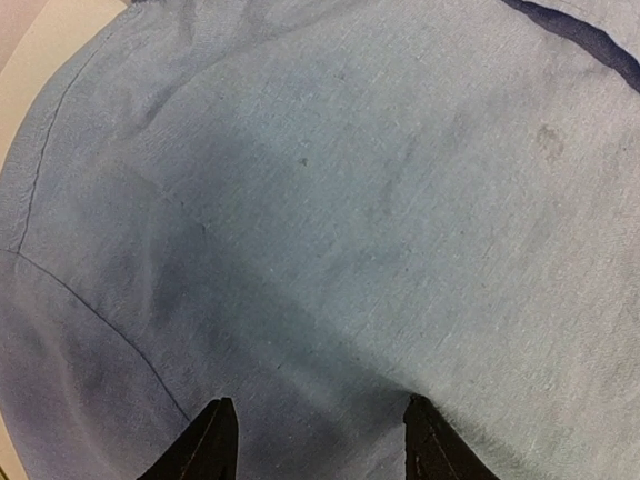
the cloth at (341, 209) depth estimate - 10.6 centimetres.
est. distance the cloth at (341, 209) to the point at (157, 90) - 8.5 centimetres.
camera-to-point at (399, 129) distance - 10.3 centimetres.
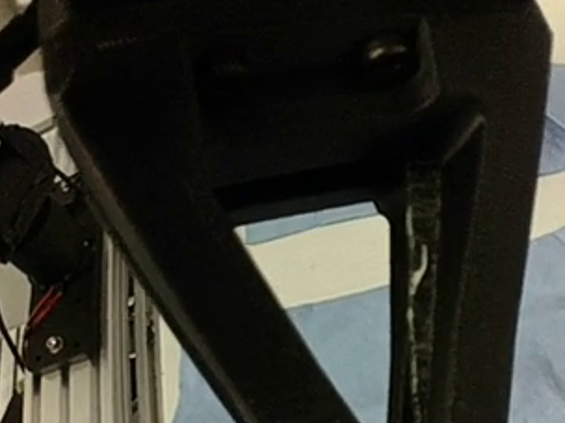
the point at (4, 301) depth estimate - 54.1 centimetres.
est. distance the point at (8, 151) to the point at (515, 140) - 41.4 centimetres.
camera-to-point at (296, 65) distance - 7.7 centimetres.
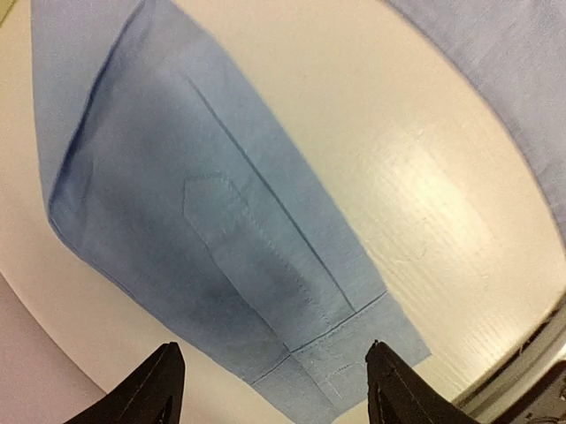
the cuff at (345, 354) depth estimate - 15.6 centimetres.
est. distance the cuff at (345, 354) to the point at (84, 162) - 18.7 centimetres.
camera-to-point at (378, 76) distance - 13.4 centimetres.
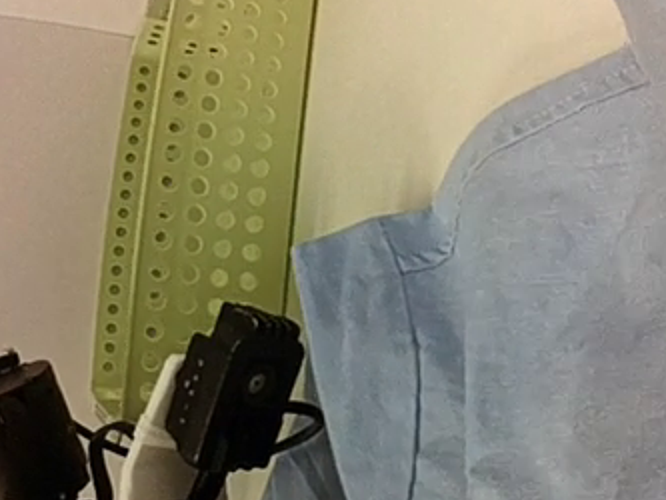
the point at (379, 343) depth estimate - 21.7 centimetres.
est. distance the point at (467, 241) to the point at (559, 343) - 4.8 centimetres.
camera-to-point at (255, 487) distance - 35.1 centimetres.
